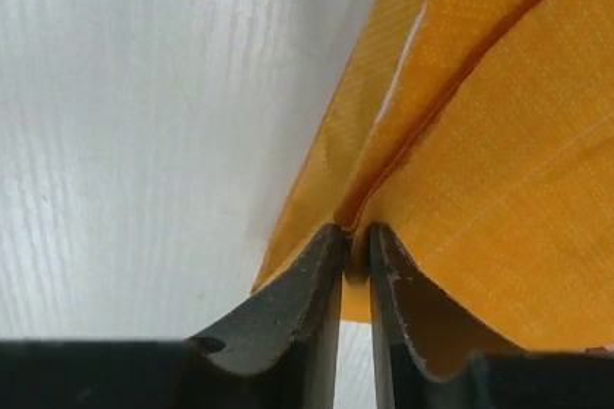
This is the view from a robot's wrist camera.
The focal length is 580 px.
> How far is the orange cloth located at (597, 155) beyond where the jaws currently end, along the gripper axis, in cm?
3.0 cm.
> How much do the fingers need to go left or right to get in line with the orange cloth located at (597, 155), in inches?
2.9 in to the right.
